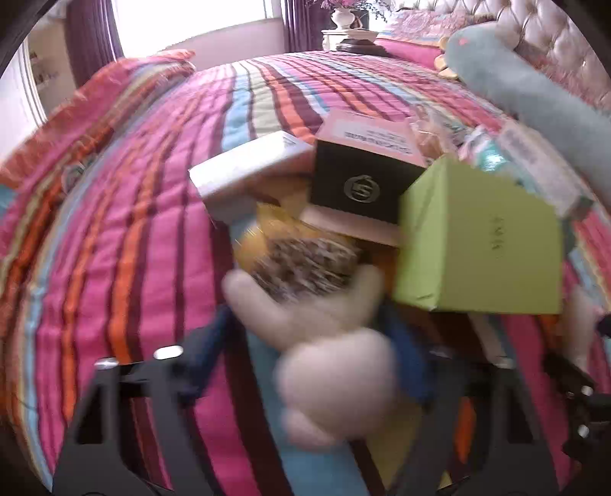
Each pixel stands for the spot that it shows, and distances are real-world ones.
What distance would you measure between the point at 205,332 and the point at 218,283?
1.92 inches

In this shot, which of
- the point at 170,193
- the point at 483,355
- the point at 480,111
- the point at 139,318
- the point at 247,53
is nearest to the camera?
the point at 483,355

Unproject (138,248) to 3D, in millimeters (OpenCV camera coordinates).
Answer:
(-128, 0, 149)

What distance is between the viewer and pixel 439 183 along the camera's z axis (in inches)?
2.90

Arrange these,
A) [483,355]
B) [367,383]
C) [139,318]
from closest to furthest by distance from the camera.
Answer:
[367,383] < [483,355] < [139,318]

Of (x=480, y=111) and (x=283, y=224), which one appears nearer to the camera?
(x=283, y=224)

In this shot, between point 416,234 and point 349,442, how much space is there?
9.6cm

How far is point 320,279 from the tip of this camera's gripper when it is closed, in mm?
42

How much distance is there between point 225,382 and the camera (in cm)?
9.5

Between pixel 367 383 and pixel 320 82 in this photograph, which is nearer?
pixel 367 383

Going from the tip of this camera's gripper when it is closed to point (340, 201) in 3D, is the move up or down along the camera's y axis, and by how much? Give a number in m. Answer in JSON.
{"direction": "up", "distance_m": 0.061}

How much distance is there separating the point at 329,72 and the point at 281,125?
1.223 feet

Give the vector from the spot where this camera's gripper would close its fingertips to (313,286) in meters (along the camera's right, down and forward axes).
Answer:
(0.004, -0.020, -0.036)

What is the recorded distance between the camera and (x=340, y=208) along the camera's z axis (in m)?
0.131

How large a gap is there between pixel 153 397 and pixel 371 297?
0.090 metres

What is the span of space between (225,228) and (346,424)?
13.5 cm

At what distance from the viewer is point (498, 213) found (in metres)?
0.065

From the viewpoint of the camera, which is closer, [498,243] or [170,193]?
[498,243]

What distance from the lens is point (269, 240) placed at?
0.345 feet

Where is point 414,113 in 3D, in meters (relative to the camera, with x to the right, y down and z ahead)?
(0.151, -0.186, 0.260)

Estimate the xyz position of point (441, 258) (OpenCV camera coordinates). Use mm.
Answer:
(44, 3, 67)

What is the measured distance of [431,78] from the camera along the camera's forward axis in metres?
0.475

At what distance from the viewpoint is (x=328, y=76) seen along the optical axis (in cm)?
42.4

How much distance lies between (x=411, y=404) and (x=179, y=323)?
12.6cm

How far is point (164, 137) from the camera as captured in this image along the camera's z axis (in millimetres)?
274

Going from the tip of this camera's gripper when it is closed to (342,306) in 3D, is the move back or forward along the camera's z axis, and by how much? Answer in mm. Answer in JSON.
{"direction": "back", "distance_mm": 41}

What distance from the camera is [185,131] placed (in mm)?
269
